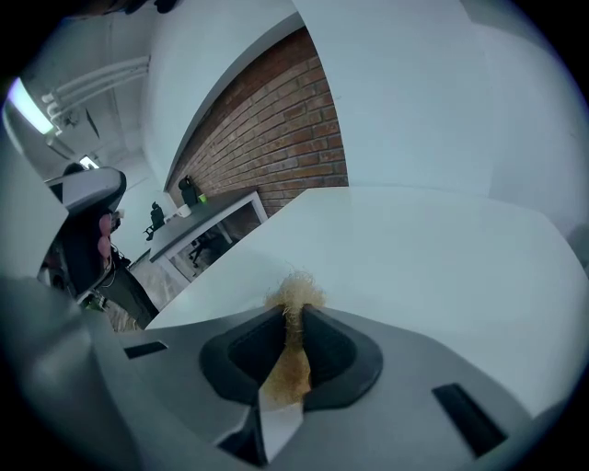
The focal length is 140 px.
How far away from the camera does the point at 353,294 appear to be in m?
0.142

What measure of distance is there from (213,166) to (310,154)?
1018 millimetres

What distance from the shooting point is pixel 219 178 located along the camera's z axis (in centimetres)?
116.9

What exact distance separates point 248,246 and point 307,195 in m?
0.254

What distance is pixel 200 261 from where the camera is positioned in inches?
72.08

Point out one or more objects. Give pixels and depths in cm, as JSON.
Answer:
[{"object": "white tabletop", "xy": [413, 268], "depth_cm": 13.9}, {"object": "scrubber", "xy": [295, 292], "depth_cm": 10.9}]

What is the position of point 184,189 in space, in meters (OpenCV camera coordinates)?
(-1.602, -0.662, 1.624)

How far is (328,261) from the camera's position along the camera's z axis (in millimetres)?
192

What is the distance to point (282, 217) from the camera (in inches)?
13.58

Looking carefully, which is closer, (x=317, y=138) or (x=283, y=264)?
(x=283, y=264)

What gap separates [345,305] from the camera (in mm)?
135

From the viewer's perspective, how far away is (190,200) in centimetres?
167.2

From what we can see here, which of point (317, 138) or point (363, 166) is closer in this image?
point (363, 166)

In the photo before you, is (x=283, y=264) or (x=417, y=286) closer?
(x=417, y=286)

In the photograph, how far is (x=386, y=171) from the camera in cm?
31.9

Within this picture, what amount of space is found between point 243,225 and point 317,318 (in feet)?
4.998

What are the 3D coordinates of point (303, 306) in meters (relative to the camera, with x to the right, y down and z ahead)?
(0.005, 0.056, 0.103)

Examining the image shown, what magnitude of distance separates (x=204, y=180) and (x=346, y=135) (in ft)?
5.412
